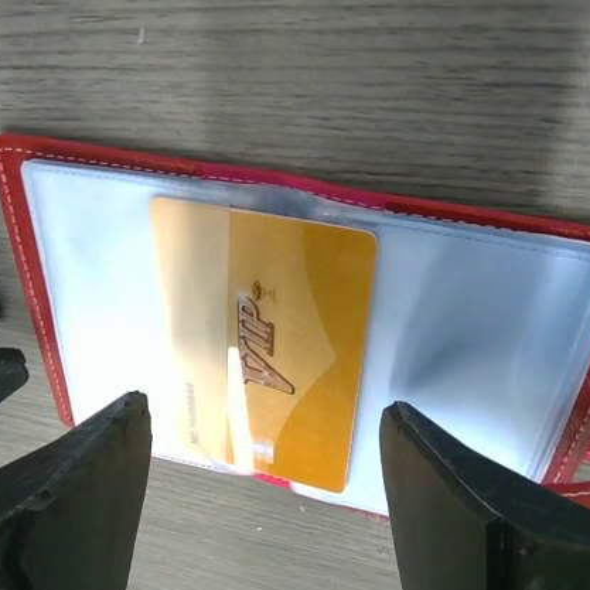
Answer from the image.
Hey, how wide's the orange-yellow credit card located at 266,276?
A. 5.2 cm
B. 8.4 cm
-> A.
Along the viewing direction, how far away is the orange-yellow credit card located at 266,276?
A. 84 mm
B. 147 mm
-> B.
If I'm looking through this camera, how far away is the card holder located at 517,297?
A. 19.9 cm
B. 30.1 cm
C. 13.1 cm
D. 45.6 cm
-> C.
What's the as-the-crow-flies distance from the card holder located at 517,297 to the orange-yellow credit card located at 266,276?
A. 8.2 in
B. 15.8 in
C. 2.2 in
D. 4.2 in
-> C.
